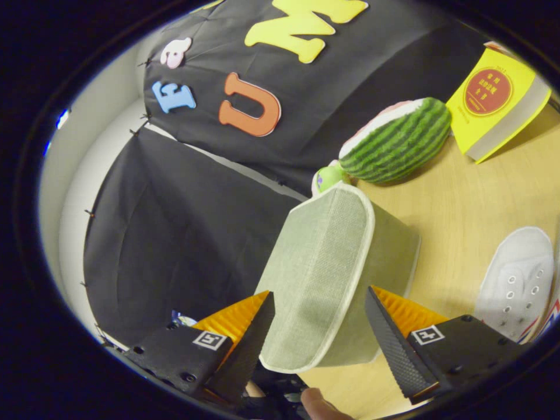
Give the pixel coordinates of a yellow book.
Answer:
(492,105)

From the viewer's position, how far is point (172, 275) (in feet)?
3.187

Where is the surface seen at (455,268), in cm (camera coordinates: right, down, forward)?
(21.0, 8.2, 15.0)

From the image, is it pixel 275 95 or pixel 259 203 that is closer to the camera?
pixel 275 95

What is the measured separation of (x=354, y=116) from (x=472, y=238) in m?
0.571

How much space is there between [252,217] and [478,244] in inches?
40.89

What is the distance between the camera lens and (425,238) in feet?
0.745

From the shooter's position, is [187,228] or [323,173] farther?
[187,228]

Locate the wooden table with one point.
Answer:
(480, 198)

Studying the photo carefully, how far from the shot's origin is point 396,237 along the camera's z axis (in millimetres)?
210

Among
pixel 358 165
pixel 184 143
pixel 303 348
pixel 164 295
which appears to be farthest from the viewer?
pixel 184 143

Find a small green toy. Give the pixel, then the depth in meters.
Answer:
[328, 175], 0.536 meters

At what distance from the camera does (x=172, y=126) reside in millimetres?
1080

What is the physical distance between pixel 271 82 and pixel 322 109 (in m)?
0.228

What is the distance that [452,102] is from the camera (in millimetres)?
191

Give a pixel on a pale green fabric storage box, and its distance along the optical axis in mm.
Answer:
(334, 274), 173 mm

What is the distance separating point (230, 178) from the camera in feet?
3.647

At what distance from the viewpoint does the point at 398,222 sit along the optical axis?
0.217 metres

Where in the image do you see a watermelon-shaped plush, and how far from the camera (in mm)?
[398, 140], 268 mm

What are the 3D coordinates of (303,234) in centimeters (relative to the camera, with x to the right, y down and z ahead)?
(3.0, 3.6, 24.7)

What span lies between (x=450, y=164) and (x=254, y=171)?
3.387ft

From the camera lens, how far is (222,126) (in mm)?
892
